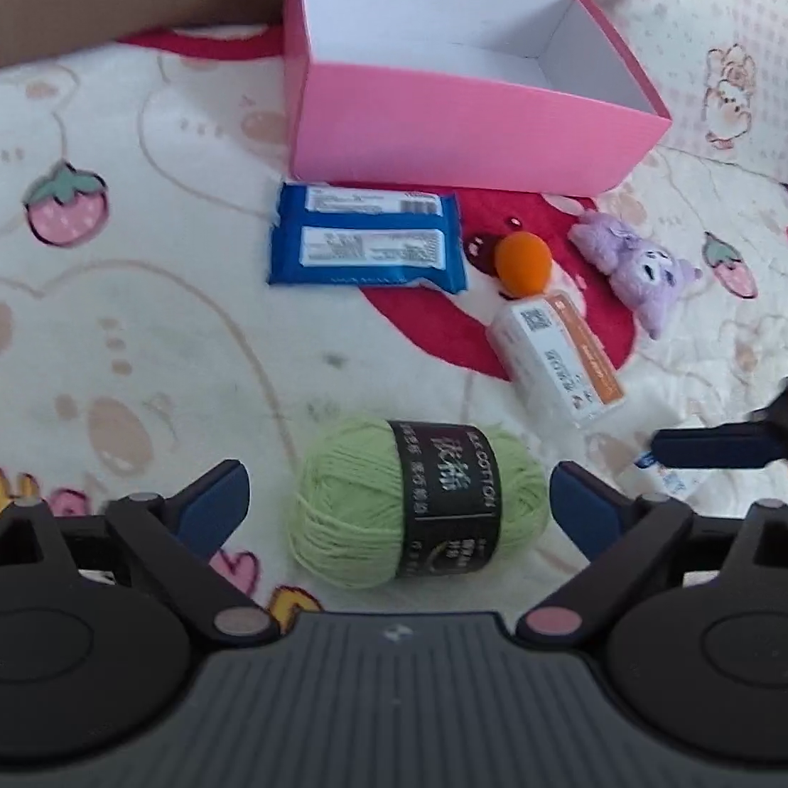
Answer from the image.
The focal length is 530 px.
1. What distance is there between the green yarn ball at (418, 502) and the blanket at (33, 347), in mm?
229 mm
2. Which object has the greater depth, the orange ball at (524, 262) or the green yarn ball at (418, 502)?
The orange ball
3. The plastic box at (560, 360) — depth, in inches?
12.0 in
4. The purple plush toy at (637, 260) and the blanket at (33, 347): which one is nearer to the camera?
The blanket
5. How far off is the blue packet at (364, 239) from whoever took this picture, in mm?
326 mm
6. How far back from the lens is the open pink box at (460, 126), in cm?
33.2 cm
